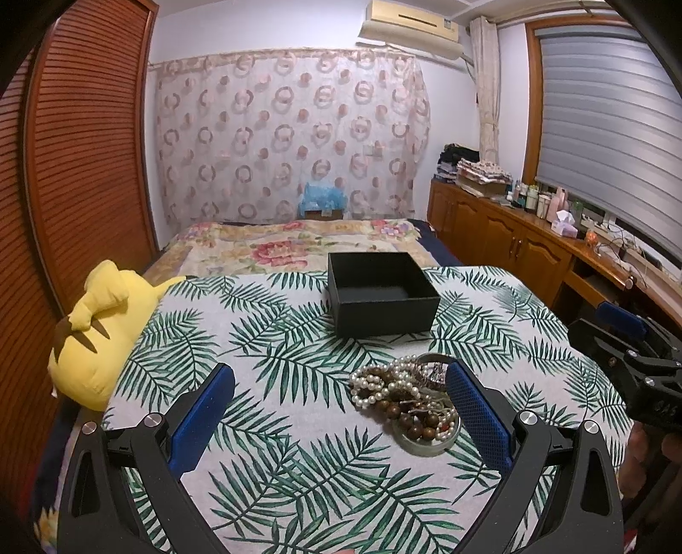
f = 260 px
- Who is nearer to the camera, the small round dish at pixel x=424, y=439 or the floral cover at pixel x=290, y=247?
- the small round dish
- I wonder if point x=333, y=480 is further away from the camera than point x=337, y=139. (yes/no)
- no
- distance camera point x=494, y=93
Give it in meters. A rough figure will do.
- roughly 1.4 metres
